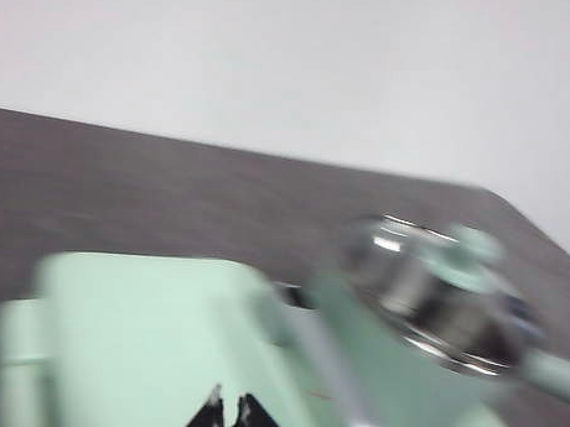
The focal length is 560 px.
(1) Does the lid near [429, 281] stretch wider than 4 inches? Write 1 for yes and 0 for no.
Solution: 1
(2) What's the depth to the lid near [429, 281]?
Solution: 14.9 inches.
